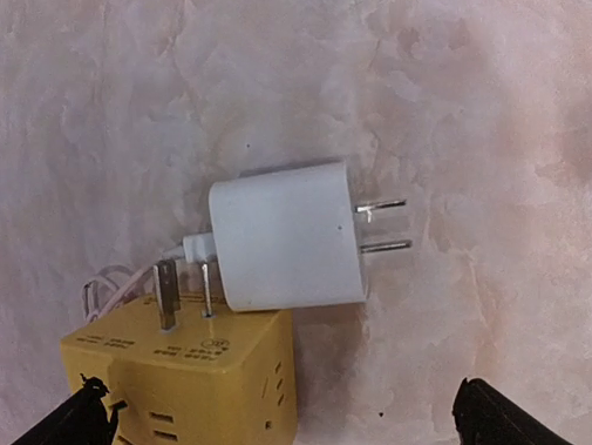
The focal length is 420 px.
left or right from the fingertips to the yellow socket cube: left
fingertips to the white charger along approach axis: 0.040 m
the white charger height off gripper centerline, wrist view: 0.028 m up
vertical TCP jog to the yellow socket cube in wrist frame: 0.003 m up
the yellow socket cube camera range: 0.095 m
